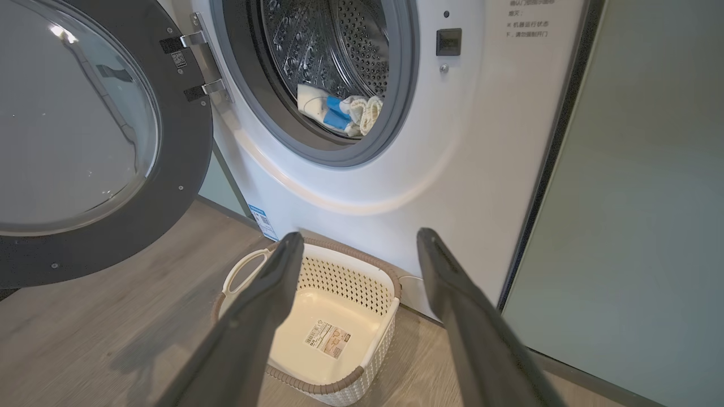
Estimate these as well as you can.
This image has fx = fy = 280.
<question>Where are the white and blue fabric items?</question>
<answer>They are inside the drum of the washing machine.</answer>
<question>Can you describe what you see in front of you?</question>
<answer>A white front-loading washing machine stands with its round door open and some white and blue fabric items in its drum, while a cream-coloured basket with a label inside sits on the wood-look floor in front of it.</answer>
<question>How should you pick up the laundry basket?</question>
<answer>Grip it firmly by its rim or a handle and lift it slowly so that it stays level.</answer>
<question>Please report the distance between the lens and the point at pixel (639,198).</question>
<answer>~21 centimeters</answer>
